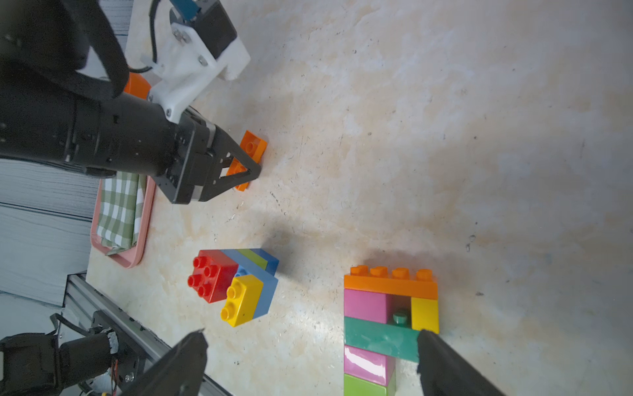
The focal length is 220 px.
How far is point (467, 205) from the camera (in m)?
0.159
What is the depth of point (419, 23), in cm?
18.9
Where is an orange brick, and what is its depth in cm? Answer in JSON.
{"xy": [366, 279], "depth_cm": 16.1}
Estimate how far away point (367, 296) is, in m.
0.158
